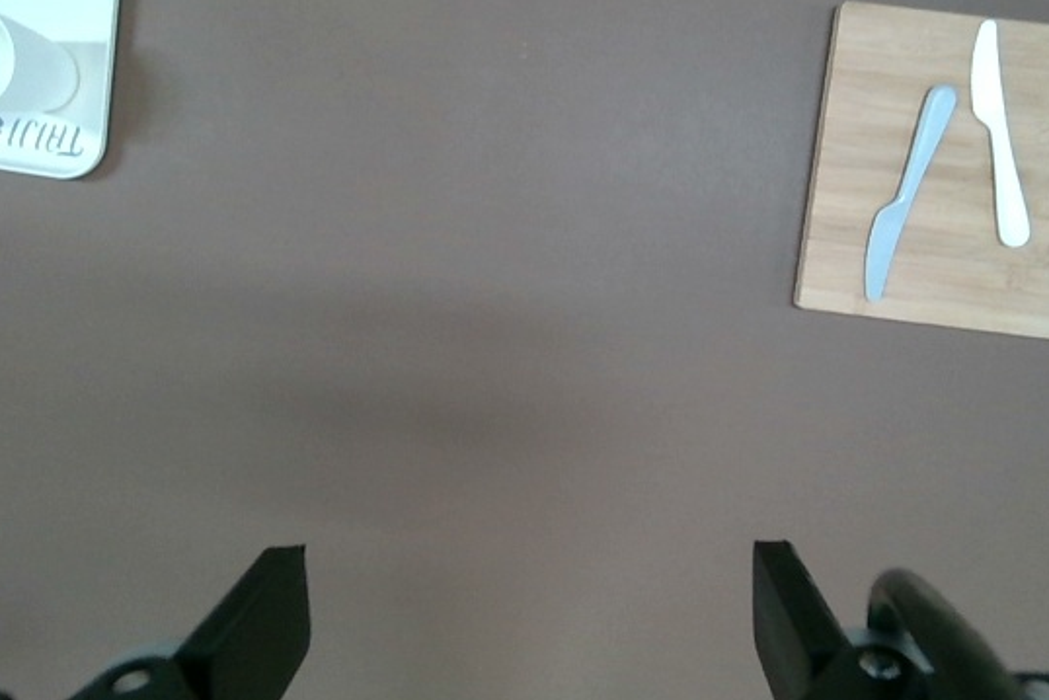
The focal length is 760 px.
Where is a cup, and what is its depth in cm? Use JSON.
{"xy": [4, 67], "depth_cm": 53.0}
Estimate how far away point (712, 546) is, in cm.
62.9
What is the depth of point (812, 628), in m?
0.115
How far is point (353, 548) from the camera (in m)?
0.638
